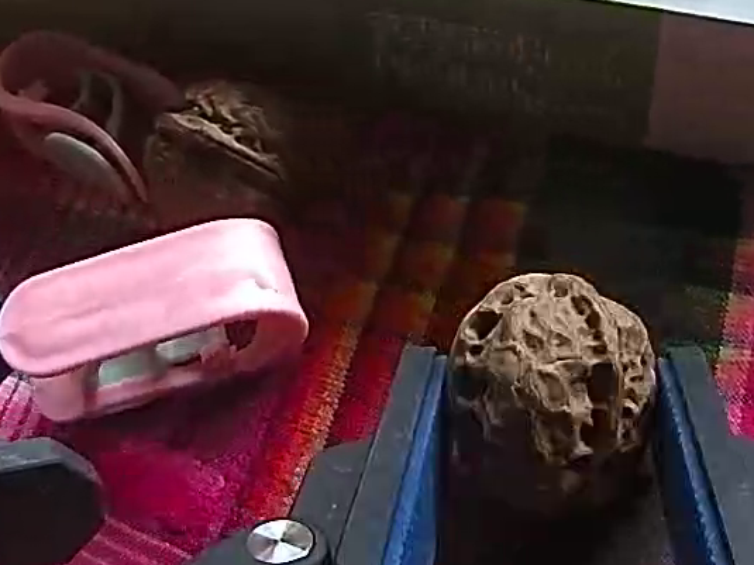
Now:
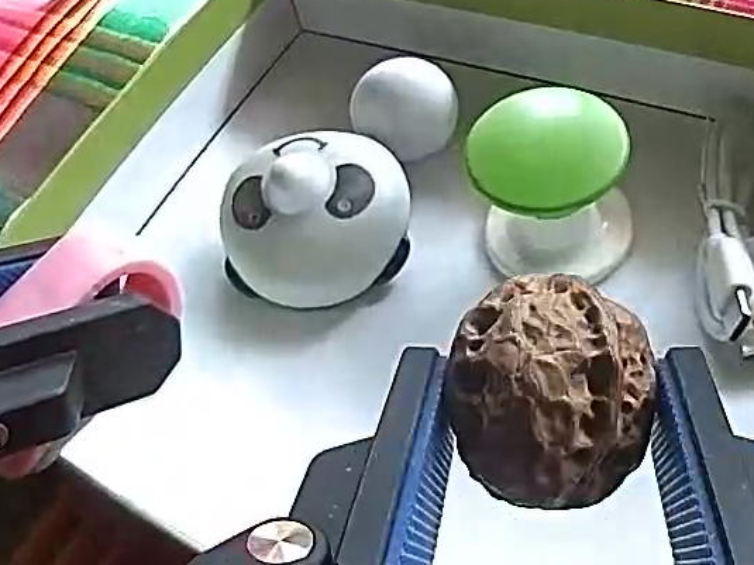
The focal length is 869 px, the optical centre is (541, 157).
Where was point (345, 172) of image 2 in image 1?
out of view
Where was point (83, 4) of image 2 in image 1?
out of view
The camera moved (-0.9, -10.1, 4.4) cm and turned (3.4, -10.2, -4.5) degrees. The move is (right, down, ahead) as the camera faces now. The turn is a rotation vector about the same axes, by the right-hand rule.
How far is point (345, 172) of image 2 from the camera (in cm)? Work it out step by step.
Match in image 1: out of view, so can't triangulate
Depth ≈ 18.8 cm
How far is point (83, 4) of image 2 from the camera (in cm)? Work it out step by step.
Match in image 1: out of view, so can't triangulate
Depth ≈ 28.8 cm
